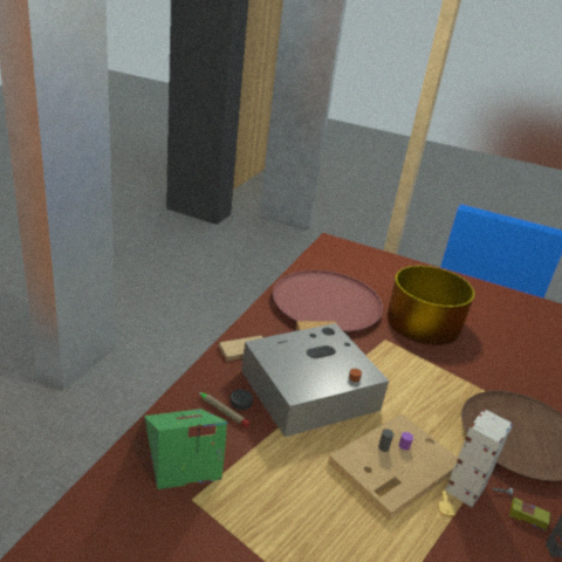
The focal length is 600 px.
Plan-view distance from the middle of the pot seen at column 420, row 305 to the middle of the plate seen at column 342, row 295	0.232 m
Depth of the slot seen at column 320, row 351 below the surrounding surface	0.024 m
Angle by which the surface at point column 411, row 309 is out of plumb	1 deg
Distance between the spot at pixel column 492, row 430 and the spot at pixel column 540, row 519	0.172 m
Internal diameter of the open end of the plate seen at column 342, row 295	0.260 m
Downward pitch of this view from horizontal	31 deg
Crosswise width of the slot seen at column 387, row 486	0.015 m
